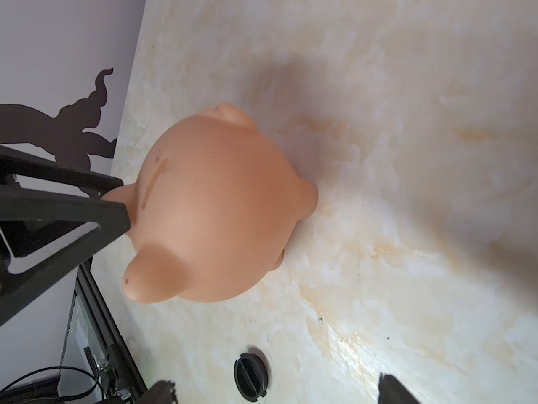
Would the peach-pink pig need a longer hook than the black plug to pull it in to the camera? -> No.
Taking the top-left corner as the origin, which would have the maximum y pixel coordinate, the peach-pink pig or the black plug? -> The black plug.
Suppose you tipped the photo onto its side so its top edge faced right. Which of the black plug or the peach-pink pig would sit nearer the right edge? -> The peach-pink pig.
